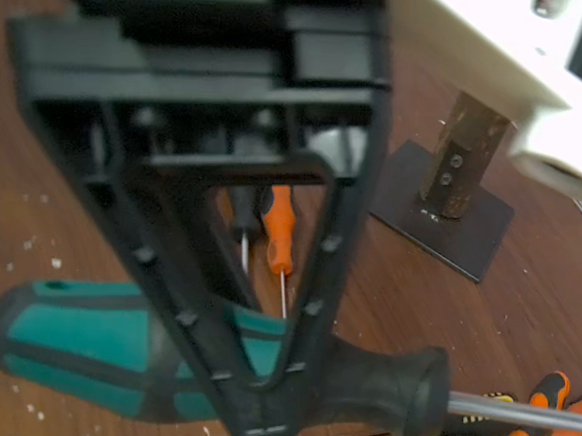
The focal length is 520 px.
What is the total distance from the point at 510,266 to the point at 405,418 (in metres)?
0.435

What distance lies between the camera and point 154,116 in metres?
0.124

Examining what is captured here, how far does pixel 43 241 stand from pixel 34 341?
287mm

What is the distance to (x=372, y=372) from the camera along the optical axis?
14.0cm

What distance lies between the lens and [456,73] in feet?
0.474

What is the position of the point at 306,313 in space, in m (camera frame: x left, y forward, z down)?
(-0.004, 0.132, 0.022)

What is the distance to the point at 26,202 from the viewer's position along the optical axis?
45.4 centimetres

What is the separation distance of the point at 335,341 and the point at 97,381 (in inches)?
2.35

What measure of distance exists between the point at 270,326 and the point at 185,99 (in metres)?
0.058

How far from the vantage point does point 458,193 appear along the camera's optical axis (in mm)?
482

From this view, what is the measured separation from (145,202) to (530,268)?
1.602 ft

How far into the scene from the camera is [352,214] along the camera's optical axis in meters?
0.127

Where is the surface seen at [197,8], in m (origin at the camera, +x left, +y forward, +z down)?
(0.014, 0.111, -0.035)

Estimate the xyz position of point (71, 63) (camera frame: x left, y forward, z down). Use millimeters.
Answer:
(37, 121, -26)

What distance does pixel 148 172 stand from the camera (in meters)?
0.133

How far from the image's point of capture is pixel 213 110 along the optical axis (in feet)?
0.404

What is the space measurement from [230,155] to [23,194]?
36.8 cm

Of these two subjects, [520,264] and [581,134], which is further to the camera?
[520,264]

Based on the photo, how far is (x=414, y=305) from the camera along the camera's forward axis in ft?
1.474
